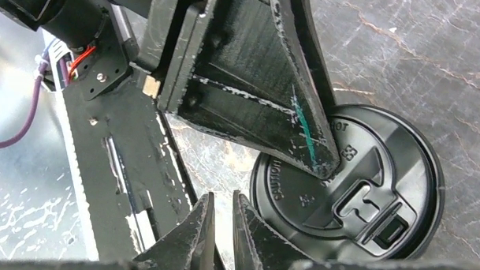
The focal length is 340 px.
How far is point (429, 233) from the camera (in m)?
0.144
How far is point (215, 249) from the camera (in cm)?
29.0
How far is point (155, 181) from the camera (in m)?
0.337
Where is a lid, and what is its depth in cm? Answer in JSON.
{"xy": [357, 216], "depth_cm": 15.3}
